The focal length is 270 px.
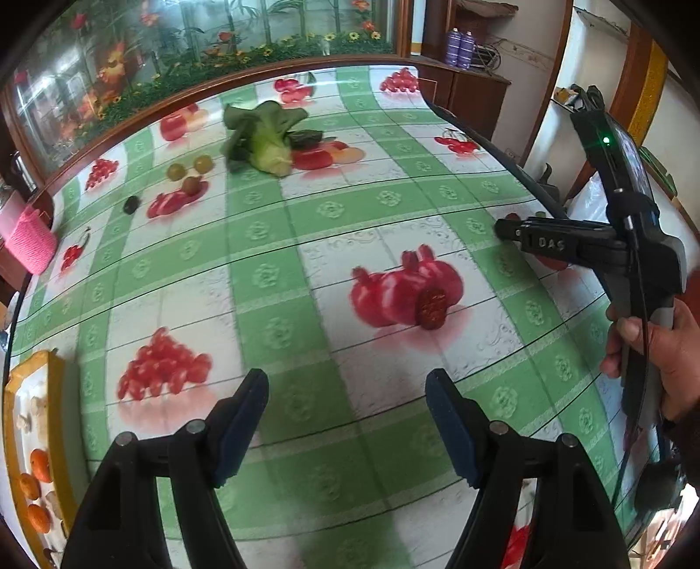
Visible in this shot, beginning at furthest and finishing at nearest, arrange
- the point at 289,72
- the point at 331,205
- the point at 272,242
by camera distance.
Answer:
1. the point at 289,72
2. the point at 331,205
3. the point at 272,242

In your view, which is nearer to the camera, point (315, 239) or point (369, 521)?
point (369, 521)

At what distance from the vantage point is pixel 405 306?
0.186m

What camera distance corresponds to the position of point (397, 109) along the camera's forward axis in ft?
1.202

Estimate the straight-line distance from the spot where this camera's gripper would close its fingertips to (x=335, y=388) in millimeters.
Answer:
34

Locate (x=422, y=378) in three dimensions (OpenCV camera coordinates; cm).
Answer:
(4.9, 4.9, 16.1)

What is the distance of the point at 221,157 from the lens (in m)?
0.298

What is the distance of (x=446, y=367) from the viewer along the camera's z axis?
0.536 ft

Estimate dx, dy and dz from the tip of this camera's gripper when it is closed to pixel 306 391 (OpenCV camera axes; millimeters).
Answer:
(-24, 20, 27)

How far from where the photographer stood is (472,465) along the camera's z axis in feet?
0.205

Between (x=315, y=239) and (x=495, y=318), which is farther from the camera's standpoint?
(x=315, y=239)

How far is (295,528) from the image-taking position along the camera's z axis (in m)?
0.113

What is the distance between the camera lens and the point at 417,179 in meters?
0.262

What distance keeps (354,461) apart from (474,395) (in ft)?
0.284

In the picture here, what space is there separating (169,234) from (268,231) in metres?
0.113

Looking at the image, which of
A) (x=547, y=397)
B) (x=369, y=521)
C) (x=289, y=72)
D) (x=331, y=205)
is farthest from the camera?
(x=289, y=72)

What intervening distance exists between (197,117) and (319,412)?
46.1 cm

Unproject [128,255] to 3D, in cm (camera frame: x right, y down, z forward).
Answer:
(-23.3, -4.9, 21.6)

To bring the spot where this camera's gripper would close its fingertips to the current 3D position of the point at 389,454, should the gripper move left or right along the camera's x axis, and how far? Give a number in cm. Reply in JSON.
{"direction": "right", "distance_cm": 2.6}

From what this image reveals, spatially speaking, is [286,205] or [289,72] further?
[289,72]

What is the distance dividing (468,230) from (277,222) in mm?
175

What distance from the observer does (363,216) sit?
0.230m

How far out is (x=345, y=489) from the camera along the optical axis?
0.418 ft

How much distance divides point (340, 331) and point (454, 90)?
1.343 meters

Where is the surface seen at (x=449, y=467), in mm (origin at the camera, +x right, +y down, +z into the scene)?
(63, 100, 132)

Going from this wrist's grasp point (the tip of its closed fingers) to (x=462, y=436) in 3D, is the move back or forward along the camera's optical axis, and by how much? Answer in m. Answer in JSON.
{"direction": "back", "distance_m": 0.058}

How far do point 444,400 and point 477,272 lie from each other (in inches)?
5.68
